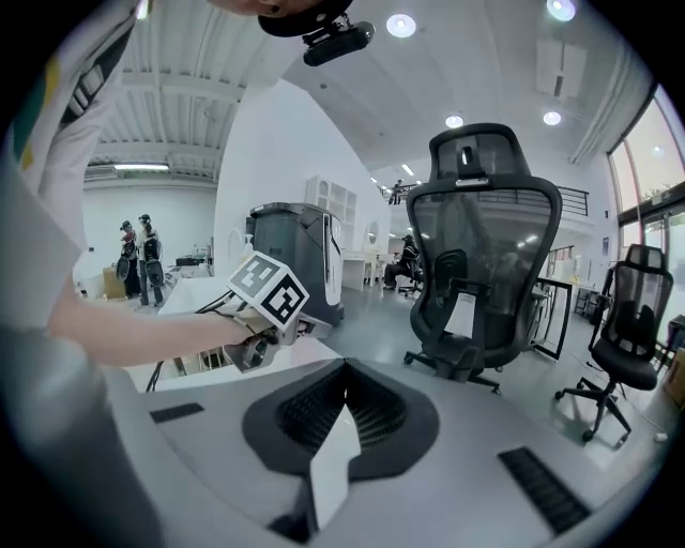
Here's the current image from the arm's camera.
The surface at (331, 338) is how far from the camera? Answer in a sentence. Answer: The surface at (331, 338) appears at a camera distance of 1.336 metres.
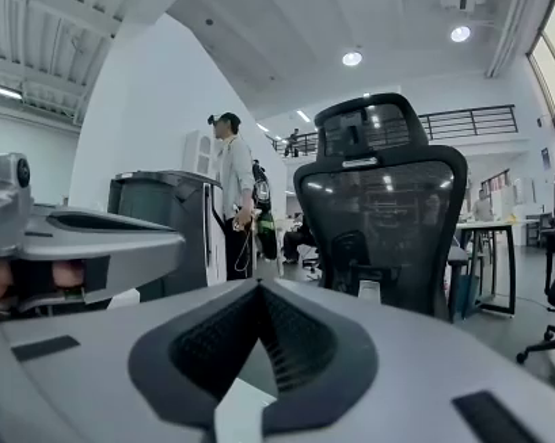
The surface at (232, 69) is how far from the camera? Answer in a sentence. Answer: The surface at (232, 69) appears at a camera distance of 4.907 metres.
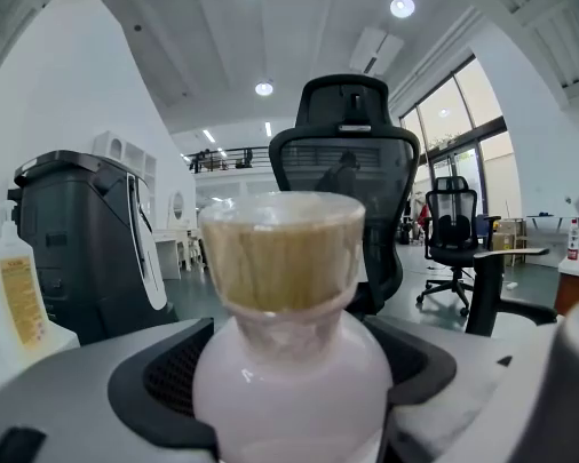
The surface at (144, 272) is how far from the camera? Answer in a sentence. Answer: The surface at (144, 272) appears at a camera distance of 0.736 metres.
